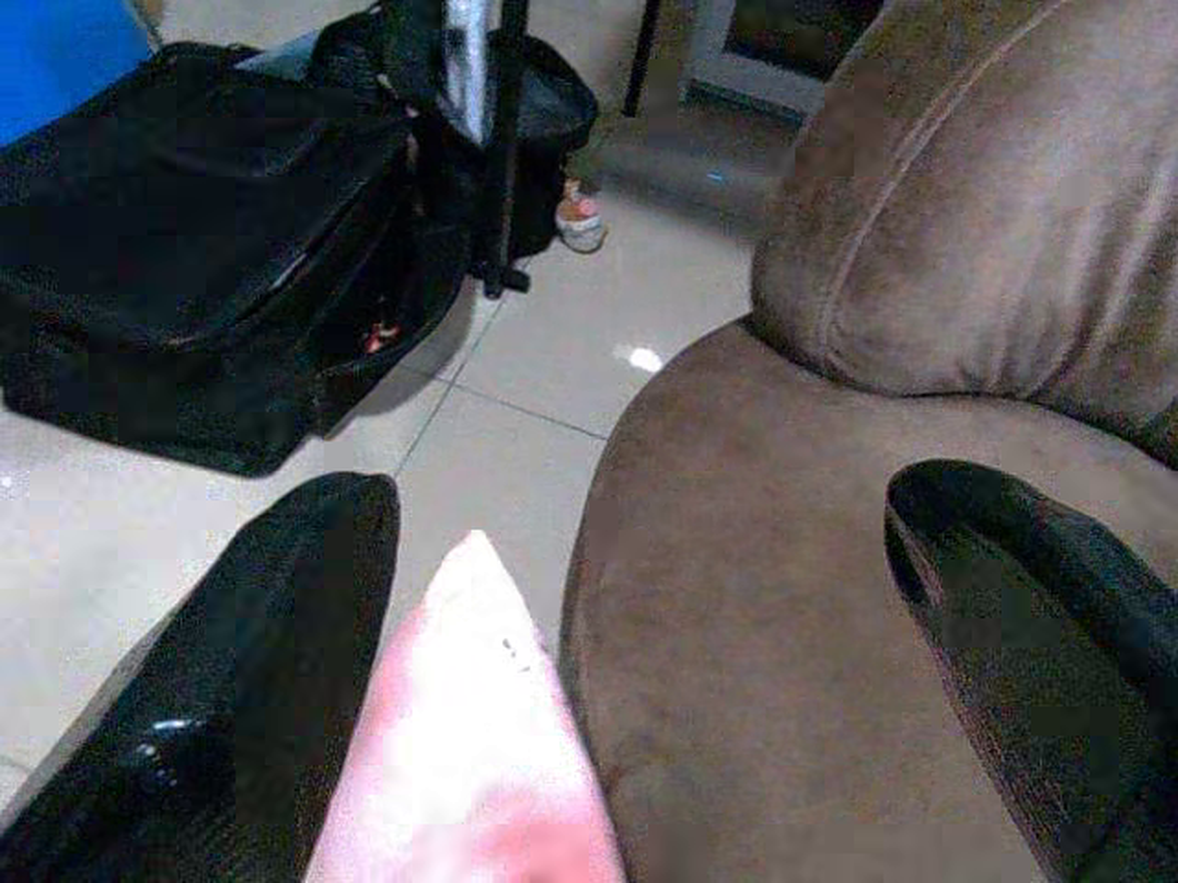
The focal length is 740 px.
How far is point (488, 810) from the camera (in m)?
0.384
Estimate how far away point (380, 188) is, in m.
0.879
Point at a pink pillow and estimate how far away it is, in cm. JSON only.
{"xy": [468, 782], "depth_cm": 39.3}
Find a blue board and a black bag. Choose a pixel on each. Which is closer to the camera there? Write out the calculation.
Blue board: at (50, 63), depth ≈ 93.7 cm
Black bag: at (271, 276), depth ≈ 74.3 cm
Compare the depths: 74.3 < 93.7
Closer to the camera: black bag
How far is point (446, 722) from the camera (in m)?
0.412
